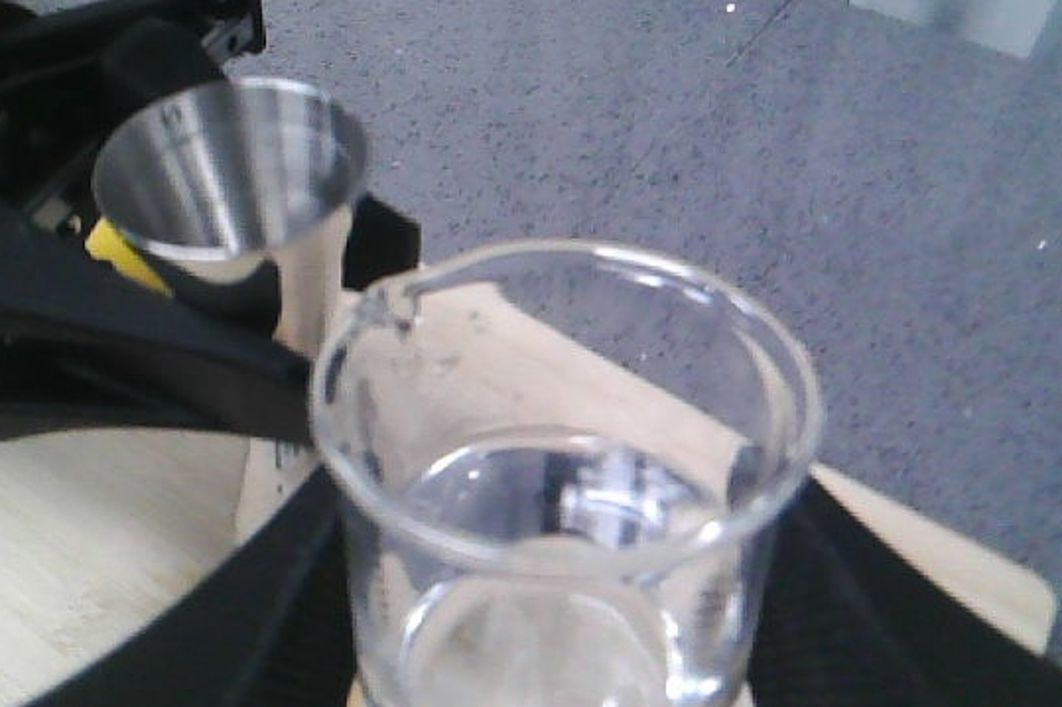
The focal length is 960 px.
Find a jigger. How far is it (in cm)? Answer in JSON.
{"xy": [229, 180], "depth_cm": 18.6}
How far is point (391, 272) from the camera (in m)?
0.205
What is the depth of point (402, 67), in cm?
51.0
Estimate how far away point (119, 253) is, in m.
0.188
